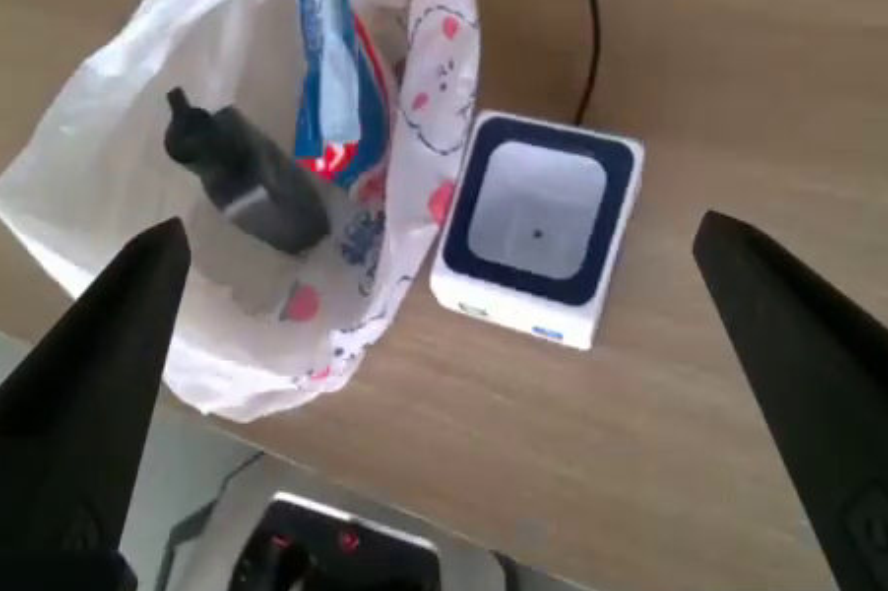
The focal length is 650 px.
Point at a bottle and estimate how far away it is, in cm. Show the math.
Pixel: (256, 184)
Opposite edges: (212, 202), (269, 139)
Size in the image = √((269 − 212)² + (202 − 139)²) = 85 px
Actual size ≈ 5.0 cm
Depth = focal length × actual size ÷ size in the image = 650 × 5.0 ÷ 85 = 38.2 cm
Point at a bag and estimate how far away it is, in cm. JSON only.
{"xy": [282, 320], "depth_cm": 42.8}
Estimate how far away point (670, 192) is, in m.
0.390
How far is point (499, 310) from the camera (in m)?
0.363
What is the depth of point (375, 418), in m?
0.408
